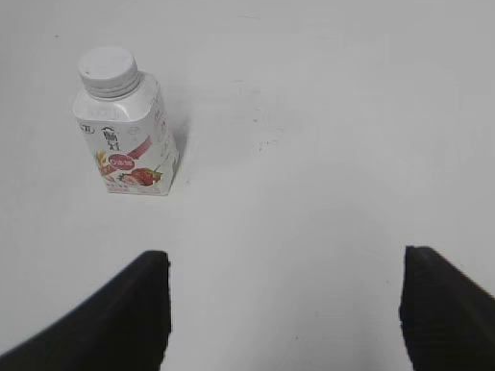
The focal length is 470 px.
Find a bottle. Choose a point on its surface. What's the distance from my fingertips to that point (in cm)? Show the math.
Where the fingertips would meet: at (288, 284), depth: about 12.1 cm
Bottle: at (125, 137), depth: about 35.7 cm
Forward = object depth - fingertip depth = 35.7 - 12.1 = 23.6 cm
Right of the fingertips: about -12.5 cm
Down from the fingertips: about -6.1 cm
Distance = sqrt(forward^2 + right^2 + down^2) = sqrt(23.6^2 + (-12.5)^2 + (-6.1)^2) = 27.4 cm
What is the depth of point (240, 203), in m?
0.41
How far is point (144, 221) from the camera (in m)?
0.40
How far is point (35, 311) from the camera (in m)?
0.35
